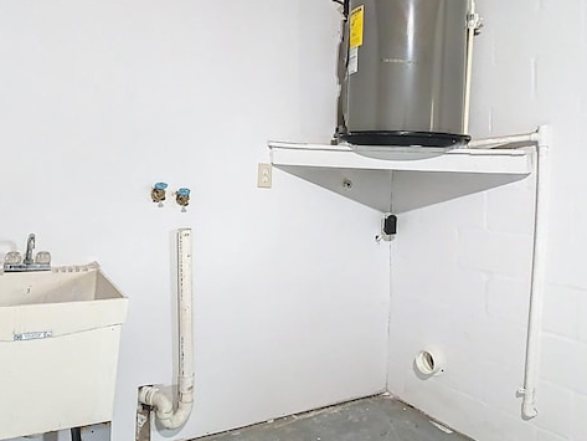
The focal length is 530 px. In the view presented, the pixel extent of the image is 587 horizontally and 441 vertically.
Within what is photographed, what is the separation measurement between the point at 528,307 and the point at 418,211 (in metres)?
0.69

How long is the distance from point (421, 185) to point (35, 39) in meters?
1.75

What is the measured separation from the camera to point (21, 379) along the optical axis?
4.48 feet

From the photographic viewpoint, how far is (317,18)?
96.6 inches

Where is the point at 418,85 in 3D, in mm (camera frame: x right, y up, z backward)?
(452, 489, -1955)

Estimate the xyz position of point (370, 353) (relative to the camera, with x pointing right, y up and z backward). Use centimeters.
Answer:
(39, -67, -273)

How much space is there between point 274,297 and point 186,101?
93 cm

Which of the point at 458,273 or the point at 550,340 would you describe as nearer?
the point at 550,340

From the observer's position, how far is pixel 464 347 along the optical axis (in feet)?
7.84

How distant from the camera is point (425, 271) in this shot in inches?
101

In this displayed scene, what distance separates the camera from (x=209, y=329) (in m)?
2.21

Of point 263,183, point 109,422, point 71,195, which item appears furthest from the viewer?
point 263,183

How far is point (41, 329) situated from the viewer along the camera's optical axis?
137 centimetres

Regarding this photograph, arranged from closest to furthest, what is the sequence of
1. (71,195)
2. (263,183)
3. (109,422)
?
(109,422), (71,195), (263,183)

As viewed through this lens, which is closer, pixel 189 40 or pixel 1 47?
pixel 1 47

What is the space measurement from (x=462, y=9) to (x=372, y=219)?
106 centimetres

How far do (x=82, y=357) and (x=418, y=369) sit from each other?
5.54ft

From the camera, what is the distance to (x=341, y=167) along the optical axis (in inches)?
84.3

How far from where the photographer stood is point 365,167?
6.99 feet

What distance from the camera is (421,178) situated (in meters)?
2.58

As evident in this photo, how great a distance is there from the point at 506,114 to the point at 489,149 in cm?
19

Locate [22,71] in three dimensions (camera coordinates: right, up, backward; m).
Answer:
(-0.93, 0.51, -1.80)
